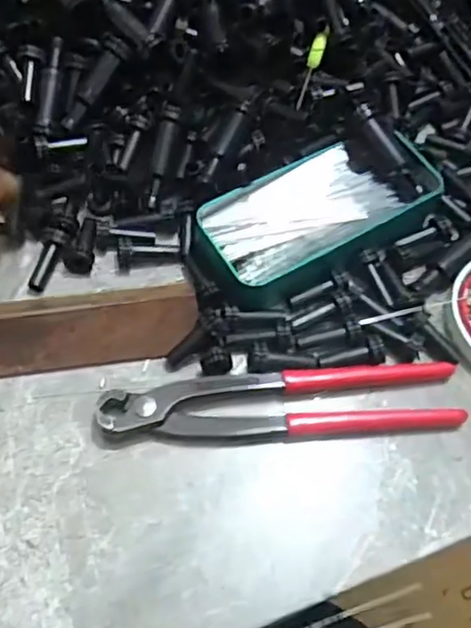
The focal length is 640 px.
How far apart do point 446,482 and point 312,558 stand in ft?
0.282

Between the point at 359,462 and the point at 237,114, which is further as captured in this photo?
the point at 237,114

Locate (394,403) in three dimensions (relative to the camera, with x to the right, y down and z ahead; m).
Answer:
(0.092, 0.051, 0.371)

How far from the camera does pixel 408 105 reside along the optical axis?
48.5 centimetres

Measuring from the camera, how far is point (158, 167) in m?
0.418

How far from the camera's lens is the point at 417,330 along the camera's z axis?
1.245ft

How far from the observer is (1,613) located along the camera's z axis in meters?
0.299

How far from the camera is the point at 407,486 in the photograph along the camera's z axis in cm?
34.4

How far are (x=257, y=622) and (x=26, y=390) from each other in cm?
17.4

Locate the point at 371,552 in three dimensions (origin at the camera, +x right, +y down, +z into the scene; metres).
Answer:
(0.069, 0.120, 0.323)

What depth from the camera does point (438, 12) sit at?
49.9 cm

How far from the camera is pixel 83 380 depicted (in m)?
0.365

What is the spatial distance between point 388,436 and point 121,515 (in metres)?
0.152

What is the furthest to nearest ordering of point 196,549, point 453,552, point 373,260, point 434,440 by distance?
point 453,552, point 373,260, point 434,440, point 196,549

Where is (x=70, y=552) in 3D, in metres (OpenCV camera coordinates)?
(-0.081, 0.118, 0.314)

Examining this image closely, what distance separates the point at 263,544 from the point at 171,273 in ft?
0.562

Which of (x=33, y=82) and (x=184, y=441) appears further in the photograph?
(x=33, y=82)

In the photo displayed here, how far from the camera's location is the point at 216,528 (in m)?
0.326

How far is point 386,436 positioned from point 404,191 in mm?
157

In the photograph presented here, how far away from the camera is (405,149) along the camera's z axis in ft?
1.379

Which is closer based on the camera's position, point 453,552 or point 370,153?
point 370,153

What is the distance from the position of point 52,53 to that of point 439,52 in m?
0.287

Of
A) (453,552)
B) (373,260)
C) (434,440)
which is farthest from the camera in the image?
(453,552)
